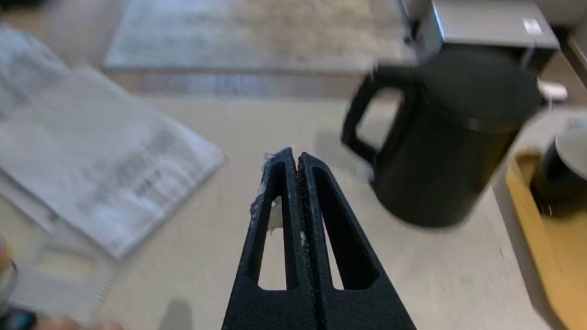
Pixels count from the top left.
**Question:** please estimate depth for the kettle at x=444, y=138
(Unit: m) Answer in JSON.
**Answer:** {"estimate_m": 0.431}

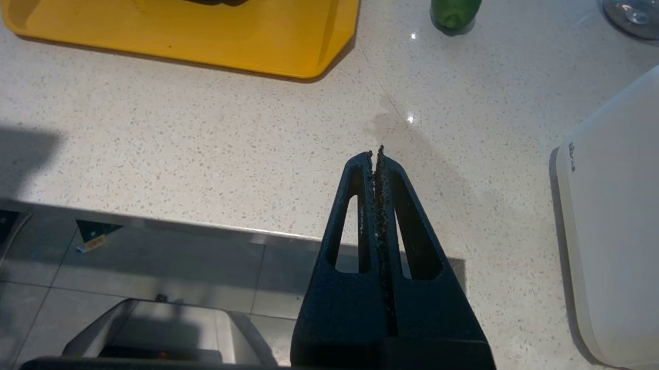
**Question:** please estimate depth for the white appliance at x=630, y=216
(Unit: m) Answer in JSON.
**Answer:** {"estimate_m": 0.281}

